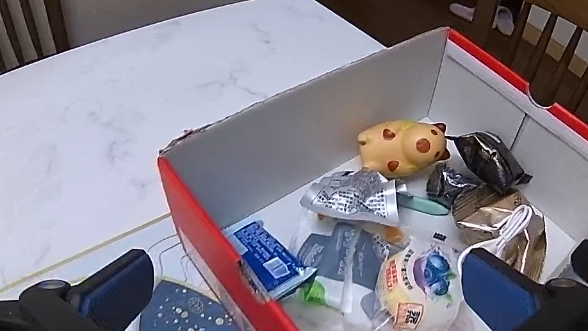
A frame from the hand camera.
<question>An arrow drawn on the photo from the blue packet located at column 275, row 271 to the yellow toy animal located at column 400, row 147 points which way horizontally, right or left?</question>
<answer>right</answer>
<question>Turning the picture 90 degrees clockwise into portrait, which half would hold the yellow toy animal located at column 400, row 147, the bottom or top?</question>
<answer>bottom</answer>
